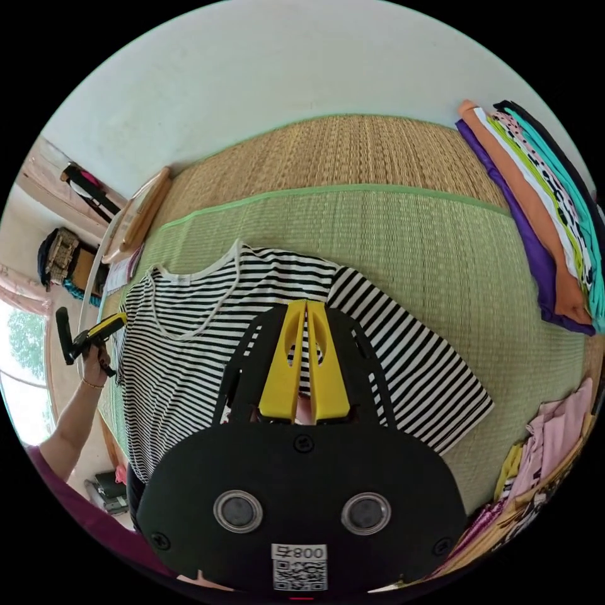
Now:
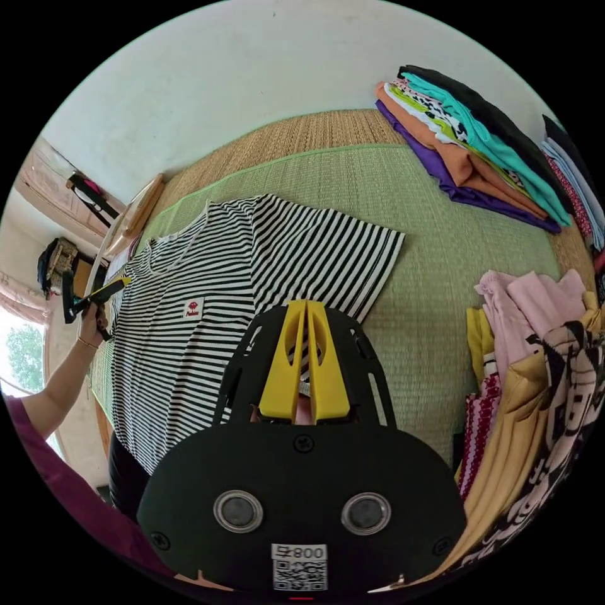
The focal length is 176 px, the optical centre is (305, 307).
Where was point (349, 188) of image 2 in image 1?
[460, 282]
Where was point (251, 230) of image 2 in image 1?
hidden
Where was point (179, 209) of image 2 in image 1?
[191, 230]
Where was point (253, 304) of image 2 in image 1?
hidden
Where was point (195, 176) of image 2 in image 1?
[211, 179]
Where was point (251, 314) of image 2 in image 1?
hidden
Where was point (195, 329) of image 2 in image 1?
hidden
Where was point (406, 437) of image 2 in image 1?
on the gripper
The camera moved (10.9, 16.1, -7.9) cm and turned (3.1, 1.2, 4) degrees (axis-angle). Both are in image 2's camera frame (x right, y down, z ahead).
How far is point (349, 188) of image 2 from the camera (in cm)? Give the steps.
Same point in image 1: (460, 282)
Lens distortion: too large to triangulate
Depth by eye ≈ 24.7 cm
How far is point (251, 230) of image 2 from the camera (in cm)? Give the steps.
Same point in image 1: hidden, so can't triangulate
Depth by eye ≈ 27.0 cm
